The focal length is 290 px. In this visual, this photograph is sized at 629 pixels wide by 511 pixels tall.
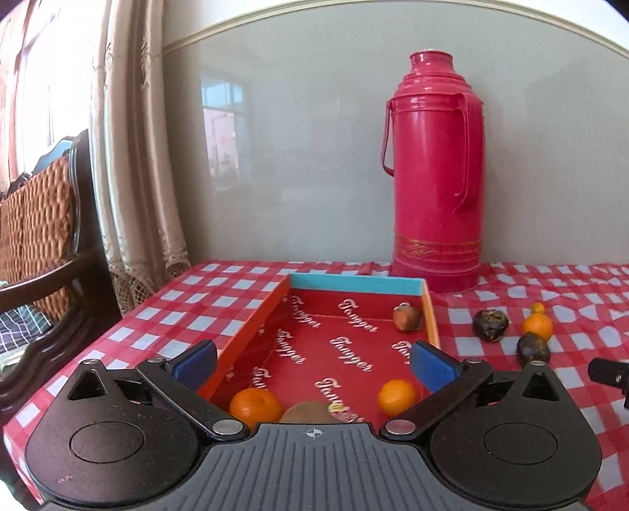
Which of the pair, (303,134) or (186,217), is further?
(186,217)

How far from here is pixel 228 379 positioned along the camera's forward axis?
22.5 cm

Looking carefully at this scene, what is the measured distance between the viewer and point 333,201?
0.555 metres

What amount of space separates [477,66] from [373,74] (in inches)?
8.09

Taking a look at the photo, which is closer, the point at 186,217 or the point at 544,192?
the point at 544,192

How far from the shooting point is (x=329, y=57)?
17.74 inches

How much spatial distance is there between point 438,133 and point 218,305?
39.2 cm

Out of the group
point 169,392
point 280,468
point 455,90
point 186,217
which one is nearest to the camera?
point 280,468

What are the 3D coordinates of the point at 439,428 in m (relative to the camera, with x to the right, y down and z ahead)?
(0.029, 0.037, 0.057)

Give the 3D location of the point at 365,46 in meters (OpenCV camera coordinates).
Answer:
(0.098, -0.423, 0.426)

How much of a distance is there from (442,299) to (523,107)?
41.4 centimetres

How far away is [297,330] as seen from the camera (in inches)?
13.71

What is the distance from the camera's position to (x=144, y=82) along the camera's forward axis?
1.498 ft

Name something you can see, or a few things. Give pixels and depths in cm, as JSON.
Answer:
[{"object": "orange", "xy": [256, 405], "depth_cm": 19.3}, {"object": "small brownish fruit", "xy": [409, 317], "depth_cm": 31.6}, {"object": "kiwi", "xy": [311, 413], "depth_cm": 18.0}, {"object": "red box", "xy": [252, 334], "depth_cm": 27.3}]

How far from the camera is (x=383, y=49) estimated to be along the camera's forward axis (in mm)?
420

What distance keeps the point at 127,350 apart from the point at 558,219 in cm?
78.2

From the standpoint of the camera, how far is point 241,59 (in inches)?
19.17

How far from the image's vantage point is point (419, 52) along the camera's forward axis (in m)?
0.319
